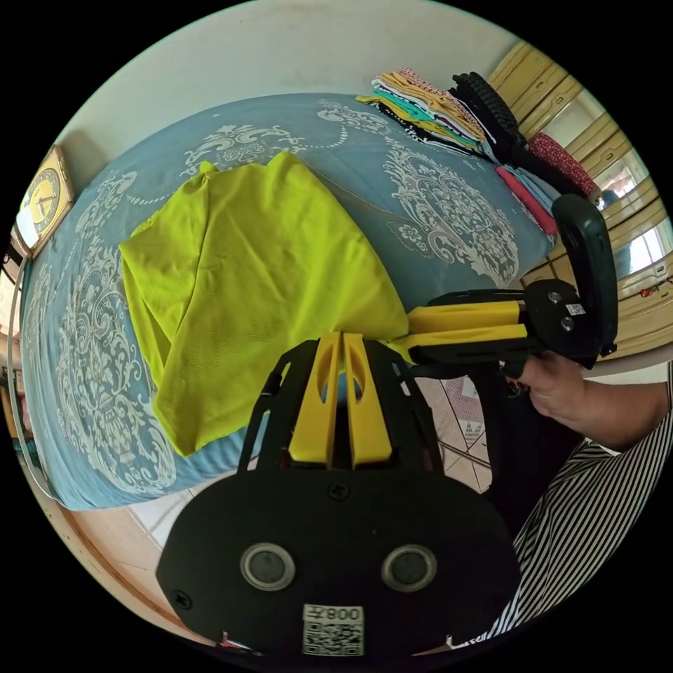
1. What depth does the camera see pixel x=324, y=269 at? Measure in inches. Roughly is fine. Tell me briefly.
From the viewpoint of this photo, pixel x=324, y=269 is 12in away.
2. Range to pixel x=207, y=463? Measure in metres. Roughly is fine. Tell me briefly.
From the viewpoint of this photo, pixel x=207, y=463 is 0.24m away.
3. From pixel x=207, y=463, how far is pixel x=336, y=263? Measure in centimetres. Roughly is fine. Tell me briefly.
A string stretched from pixel x=207, y=463 to pixel x=336, y=263 would measure 39cm.
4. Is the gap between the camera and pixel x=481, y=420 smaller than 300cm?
yes
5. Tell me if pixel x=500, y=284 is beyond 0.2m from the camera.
yes
